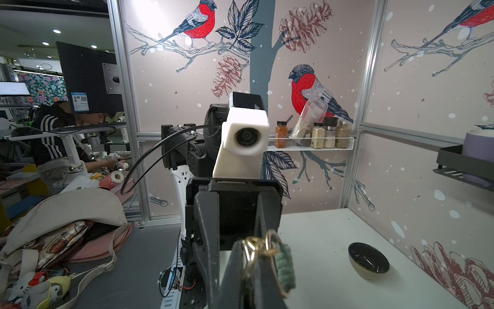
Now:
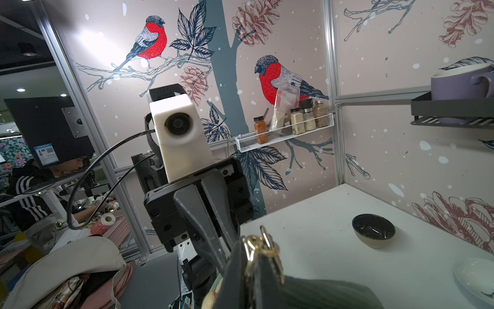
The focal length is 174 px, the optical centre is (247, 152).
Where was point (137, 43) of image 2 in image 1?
[186, 20]
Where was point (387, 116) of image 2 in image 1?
[408, 155]
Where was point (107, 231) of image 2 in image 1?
[114, 188]
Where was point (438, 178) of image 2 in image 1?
[444, 231]
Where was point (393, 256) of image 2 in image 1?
[381, 291]
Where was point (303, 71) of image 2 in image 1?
[335, 89]
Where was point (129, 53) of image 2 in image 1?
[177, 28]
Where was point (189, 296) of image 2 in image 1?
[180, 269]
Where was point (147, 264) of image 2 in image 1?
[145, 228]
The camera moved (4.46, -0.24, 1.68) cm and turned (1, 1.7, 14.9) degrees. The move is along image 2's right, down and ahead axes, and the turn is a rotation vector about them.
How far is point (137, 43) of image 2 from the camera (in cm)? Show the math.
In image 1: (186, 20)
Lens distortion: small, but non-square pixels can throw off triangulation
Depth ≈ 61.9 cm
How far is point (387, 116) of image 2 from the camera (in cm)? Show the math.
In image 1: (408, 155)
Lens distortion: small
With the camera's turn undone = (408, 155) rotated by (-1, -1.7, -14.9) degrees = (394, 118)
Shift in x = 394 - 387 = 7 px, too small to triangulate
Depth ≈ 67.8 cm
